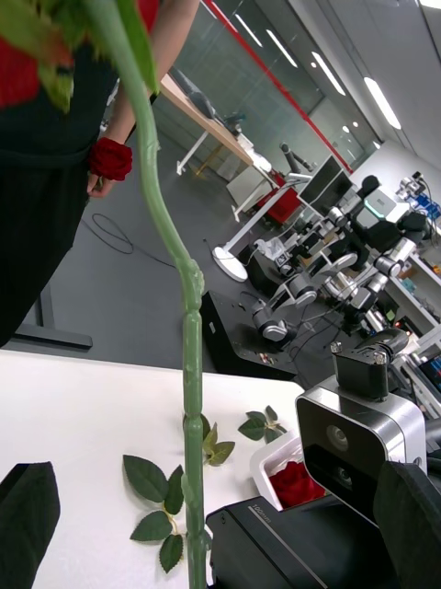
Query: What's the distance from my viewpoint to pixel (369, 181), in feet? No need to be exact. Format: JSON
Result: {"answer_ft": 7}
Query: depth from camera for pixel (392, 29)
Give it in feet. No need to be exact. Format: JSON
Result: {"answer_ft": 13}
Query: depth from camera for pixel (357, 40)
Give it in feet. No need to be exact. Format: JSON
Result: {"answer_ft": 15}
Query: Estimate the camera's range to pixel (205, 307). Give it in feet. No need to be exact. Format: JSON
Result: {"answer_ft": 8}
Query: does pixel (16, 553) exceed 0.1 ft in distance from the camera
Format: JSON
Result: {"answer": true}
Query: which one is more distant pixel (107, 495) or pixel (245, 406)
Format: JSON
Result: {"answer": "pixel (245, 406)"}
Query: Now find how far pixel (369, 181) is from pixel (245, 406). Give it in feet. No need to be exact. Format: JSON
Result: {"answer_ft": 7}
